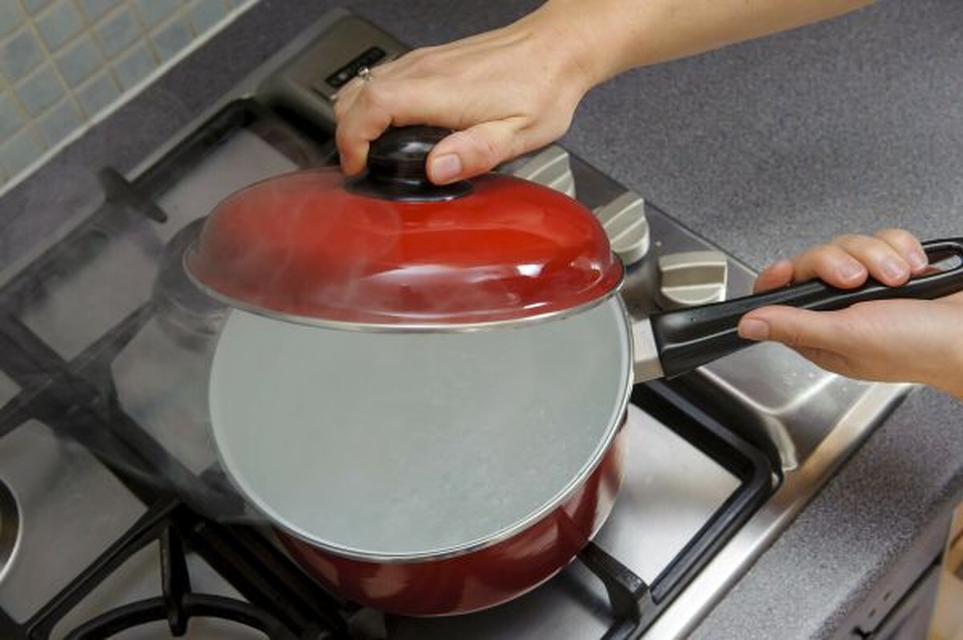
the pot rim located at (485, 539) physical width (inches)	6.0
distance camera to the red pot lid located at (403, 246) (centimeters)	67.7
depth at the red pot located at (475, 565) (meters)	0.768
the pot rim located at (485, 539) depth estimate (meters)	0.750
